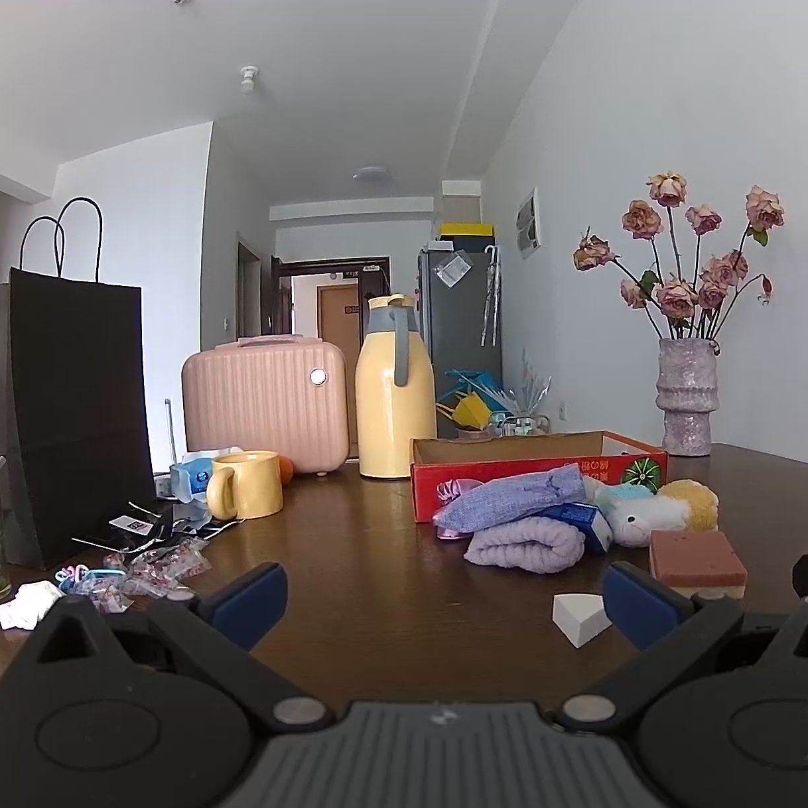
How wide does the hand have to open to take the blue-purple cloth pouch at (513, 501), in inches?
About 1.6 in.
Looking at this picture, how long is the blue-purple cloth pouch at (513, 501), in inches?
Around 5.8 in, longest side.
How far from the lilac rolled towel at (526, 545) is the blue-purple cloth pouch at (513, 501), in inches?
1.6 in
What is the Euclidean distance between the layered brown sponge at (698, 558) and the small white wedge sponge at (577, 618), in inches?
Around 4.9 in.
Depth reading at the black paper bag at (76, 424), in inches?
Approximately 18.5 in.
Along the viewing direction, how far away is the small white wedge sponge at (577, 618), in inches?
Approximately 12.0 in.
